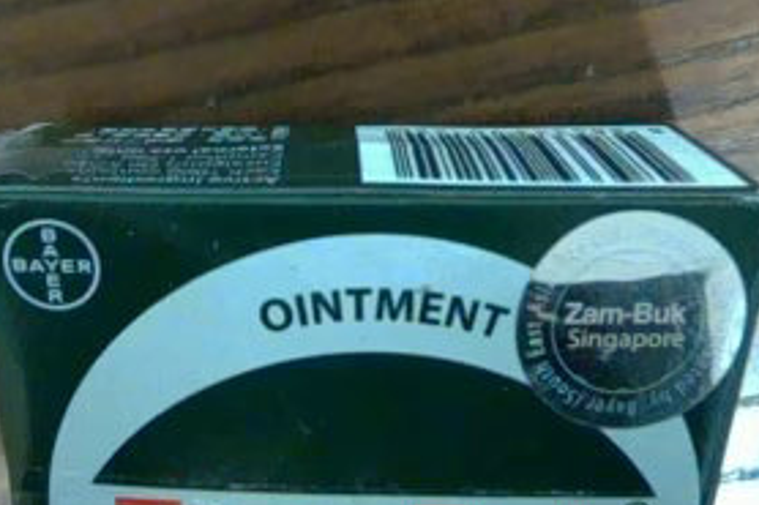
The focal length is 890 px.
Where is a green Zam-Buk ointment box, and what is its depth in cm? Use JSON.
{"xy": [367, 342], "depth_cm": 6.9}
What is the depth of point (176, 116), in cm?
8.9
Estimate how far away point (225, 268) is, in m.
0.067
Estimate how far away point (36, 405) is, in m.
0.071
